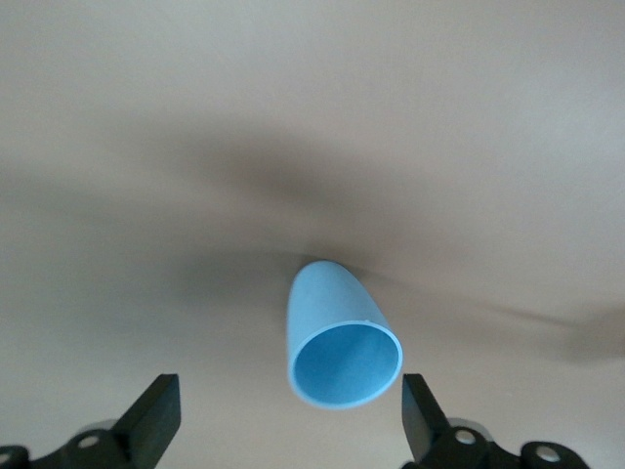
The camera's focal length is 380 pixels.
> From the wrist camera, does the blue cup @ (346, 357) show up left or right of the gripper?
Right.
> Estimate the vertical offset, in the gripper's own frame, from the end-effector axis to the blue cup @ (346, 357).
0.042 m down.
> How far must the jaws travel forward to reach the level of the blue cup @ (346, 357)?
0.130 m.
